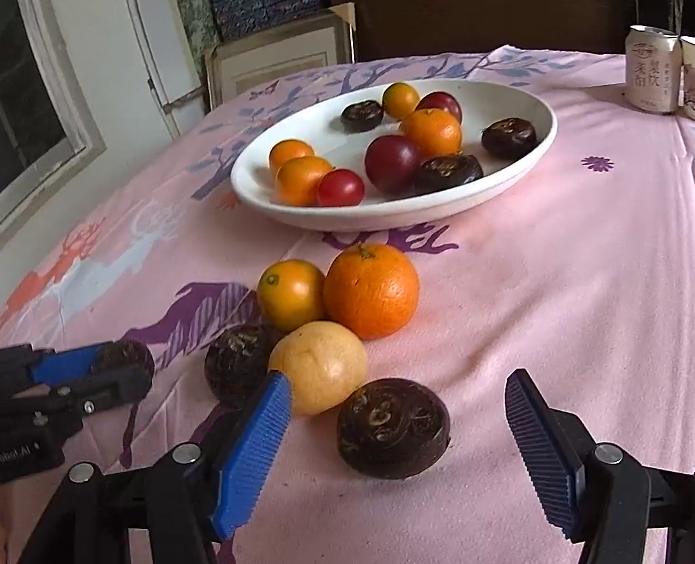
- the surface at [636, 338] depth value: 0.138 m
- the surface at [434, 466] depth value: 0.133 m
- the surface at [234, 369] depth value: 0.166 m
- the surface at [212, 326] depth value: 0.227 m
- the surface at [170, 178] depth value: 0.428 m
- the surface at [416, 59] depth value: 0.543 m
